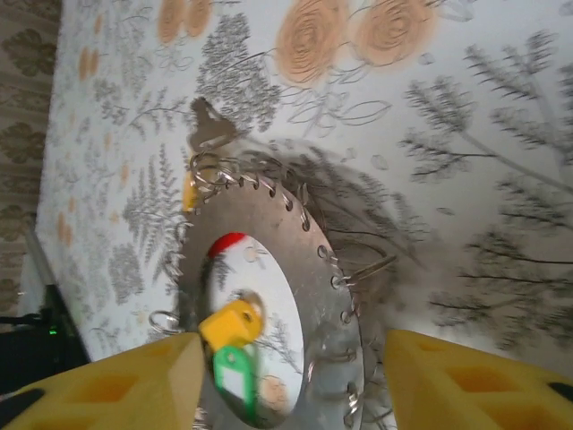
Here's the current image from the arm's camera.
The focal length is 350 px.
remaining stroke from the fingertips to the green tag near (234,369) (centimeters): 5
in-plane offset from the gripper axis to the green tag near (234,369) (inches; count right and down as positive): (-1, 3)
